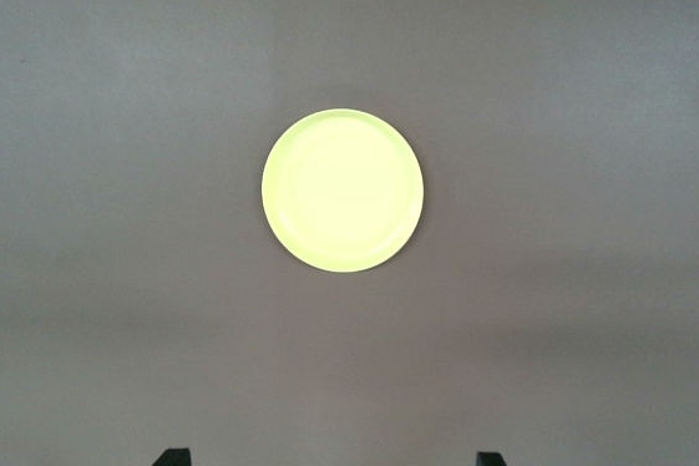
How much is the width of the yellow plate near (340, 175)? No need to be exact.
18 cm

